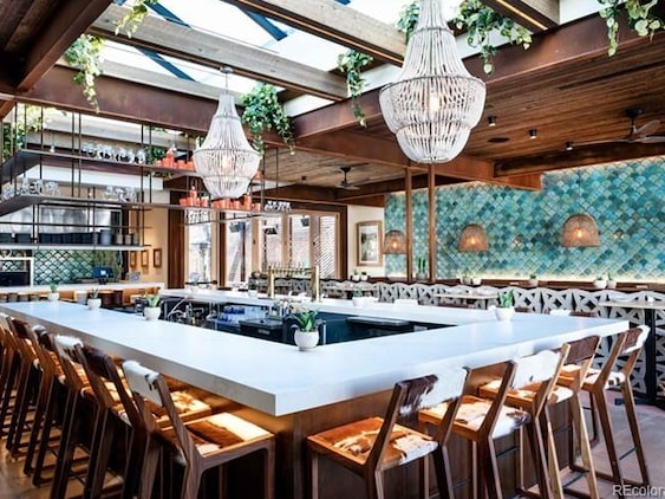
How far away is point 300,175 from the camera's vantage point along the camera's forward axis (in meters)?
9.22

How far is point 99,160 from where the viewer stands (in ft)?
17.0

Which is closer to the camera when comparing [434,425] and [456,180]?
[434,425]

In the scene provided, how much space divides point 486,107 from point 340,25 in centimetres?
245

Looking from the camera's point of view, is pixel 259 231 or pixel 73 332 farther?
pixel 259 231

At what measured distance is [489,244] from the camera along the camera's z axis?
31.1 feet

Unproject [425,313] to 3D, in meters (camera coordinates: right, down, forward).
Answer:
(0.72, 0.50, 3.96)

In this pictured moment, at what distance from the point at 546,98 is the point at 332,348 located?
3871 millimetres

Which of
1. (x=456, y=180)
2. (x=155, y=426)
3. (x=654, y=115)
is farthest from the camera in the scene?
(x=456, y=180)

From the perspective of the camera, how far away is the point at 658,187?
24.8 ft

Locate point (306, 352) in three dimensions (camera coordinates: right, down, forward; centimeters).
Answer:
(-12, 47, 232)

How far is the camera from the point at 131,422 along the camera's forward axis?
2141 mm

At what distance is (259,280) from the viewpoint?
9934mm

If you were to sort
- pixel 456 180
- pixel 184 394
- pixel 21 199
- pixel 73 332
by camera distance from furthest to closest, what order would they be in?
pixel 456 180 > pixel 21 199 > pixel 73 332 > pixel 184 394

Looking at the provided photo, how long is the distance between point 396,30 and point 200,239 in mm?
9220

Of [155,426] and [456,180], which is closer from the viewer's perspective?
[155,426]

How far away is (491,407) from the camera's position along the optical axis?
214cm

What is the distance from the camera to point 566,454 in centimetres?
339

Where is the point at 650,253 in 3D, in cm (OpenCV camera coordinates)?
(465, 6, 764)

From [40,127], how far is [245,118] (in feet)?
6.73

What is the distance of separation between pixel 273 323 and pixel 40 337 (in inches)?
63.3

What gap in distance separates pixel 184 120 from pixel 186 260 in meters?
6.45

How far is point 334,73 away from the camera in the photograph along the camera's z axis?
15.7 ft
